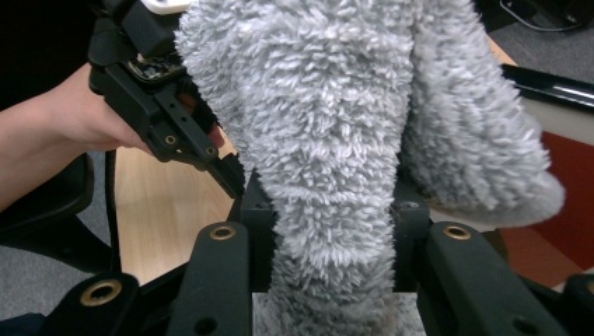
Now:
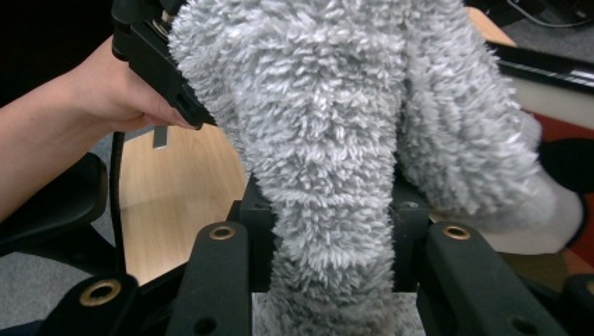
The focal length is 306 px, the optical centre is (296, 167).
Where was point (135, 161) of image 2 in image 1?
[130, 161]
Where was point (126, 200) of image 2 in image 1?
[122, 197]
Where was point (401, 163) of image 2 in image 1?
moved
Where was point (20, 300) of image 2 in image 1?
[14, 296]
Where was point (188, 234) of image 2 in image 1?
[182, 232]
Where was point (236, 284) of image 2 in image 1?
on the gripper
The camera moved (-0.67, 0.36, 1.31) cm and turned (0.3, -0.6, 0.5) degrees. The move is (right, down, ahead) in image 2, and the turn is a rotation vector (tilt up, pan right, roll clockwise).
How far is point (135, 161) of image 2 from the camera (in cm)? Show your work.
Same point in image 1: (130, 161)
Lens distortion: small
Without the rotation = (130, 161) rotated by (-0.3, 0.6, -0.5) degrees = (134, 164)
Disparity in y = 164 - 161 = 3 px, too small to triangulate
Estimated depth ~ 44.2 cm
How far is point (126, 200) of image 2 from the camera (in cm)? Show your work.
Same point in image 1: (122, 197)
Lens distortion: small
Without the rotation = (122, 197) rotated by (-0.3, 0.6, -0.5) degrees = (126, 200)
Disparity in x = 126 - 126 = 0 px, too small to triangulate
Estimated depth ~ 41.6 cm
